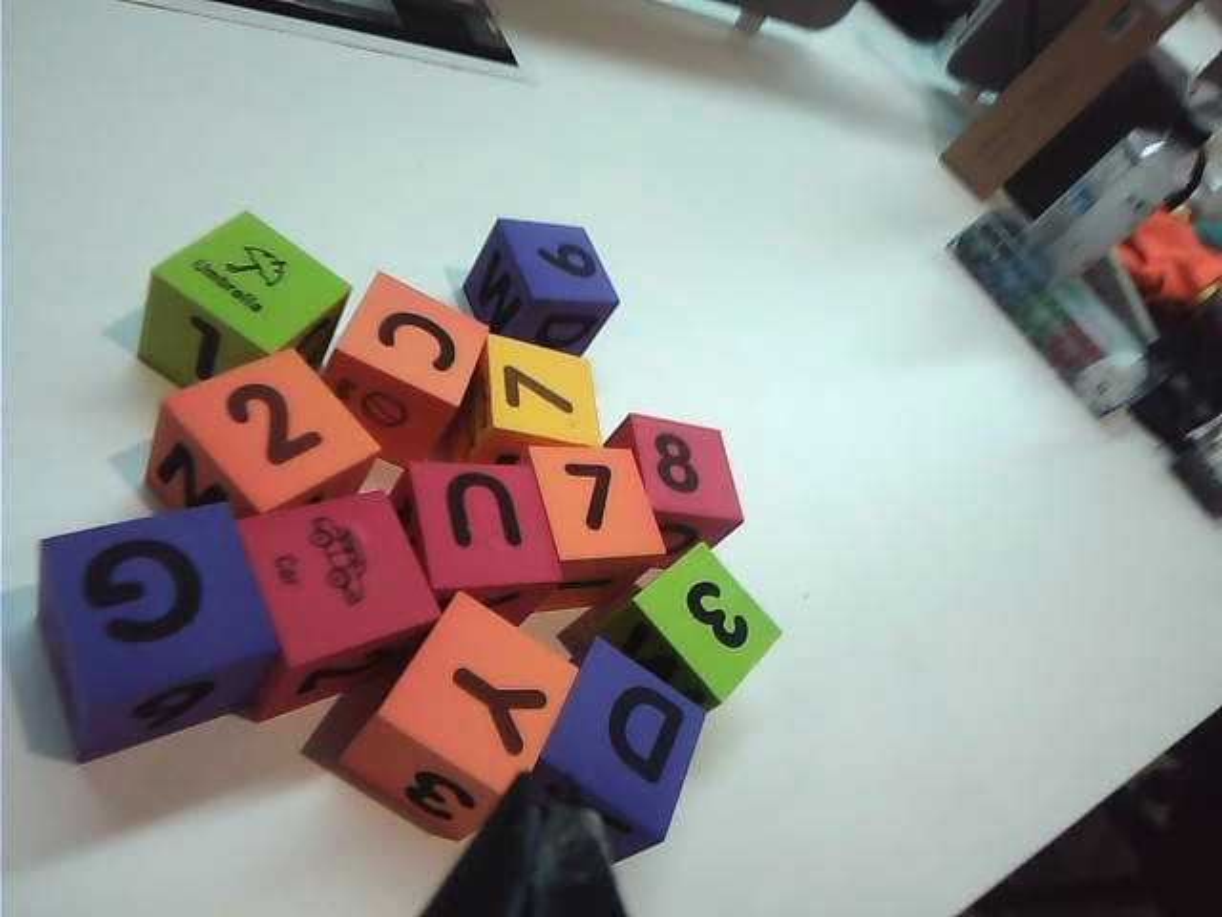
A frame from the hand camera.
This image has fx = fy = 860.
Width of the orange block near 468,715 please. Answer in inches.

1.9

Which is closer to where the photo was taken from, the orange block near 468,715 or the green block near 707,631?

orange block

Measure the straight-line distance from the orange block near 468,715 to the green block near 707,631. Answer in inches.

4.1

